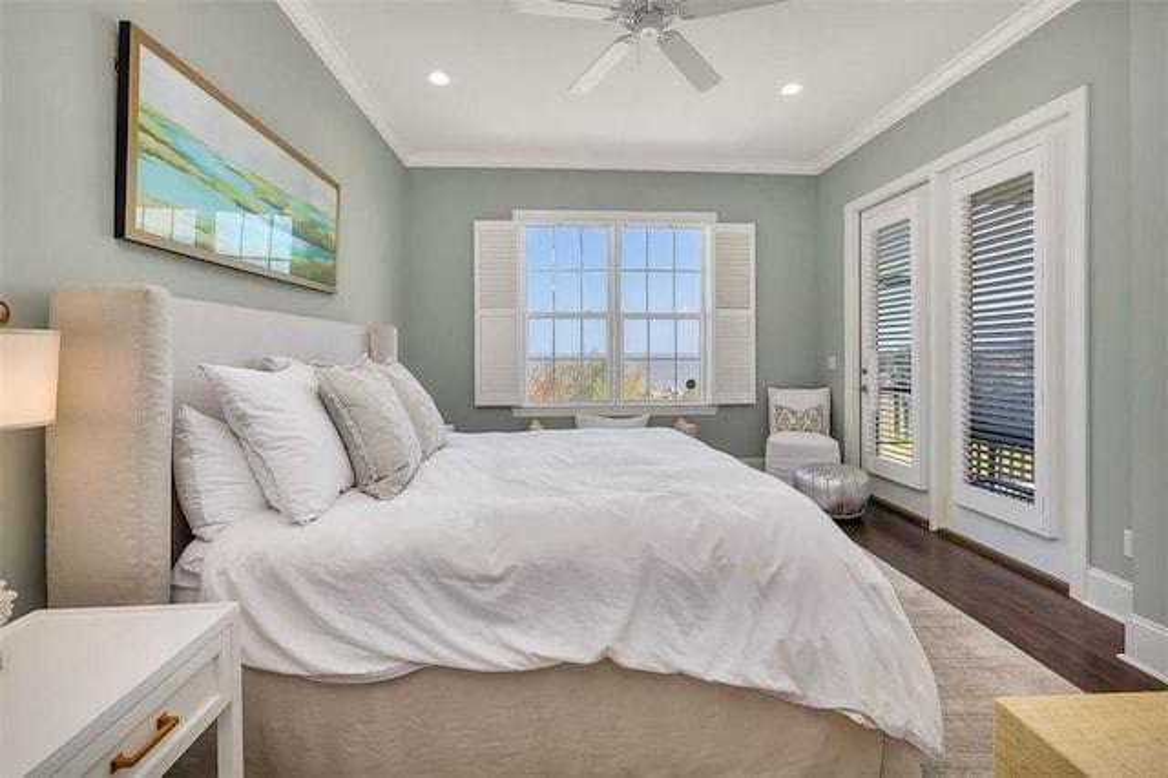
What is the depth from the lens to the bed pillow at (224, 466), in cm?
146.0
